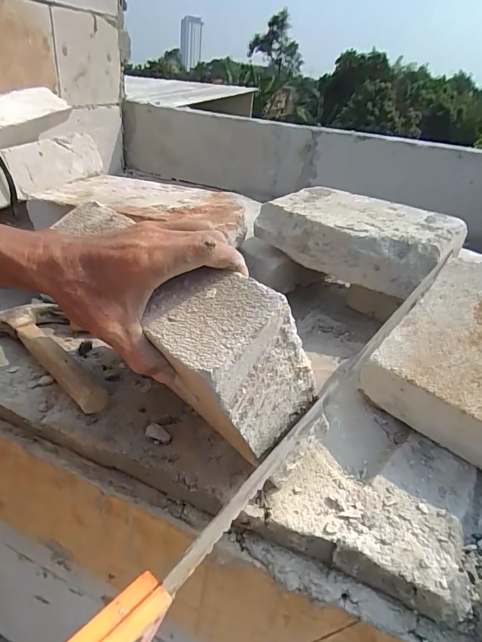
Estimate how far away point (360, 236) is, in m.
0.605
